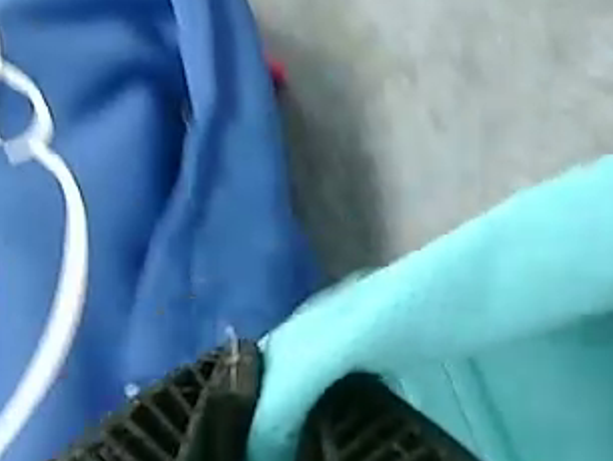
I'd like the distance from the camera to point (147, 81).
A: 23.3 cm B: 10.2 cm C: 15.4 cm D: 35.2 cm
A
I'd like the distance from the camera to point (59, 275).
A: 20.8 cm B: 40.7 cm
A
I'd like the distance from the camera to point (295, 31).
A: 42.9 cm B: 17.4 cm C: 11.1 cm D: 27.3 cm
D
I'd like the distance from the camera to point (3, 219).
A: 2.1 cm B: 22.1 cm C: 4.6 cm D: 10.1 cm
B
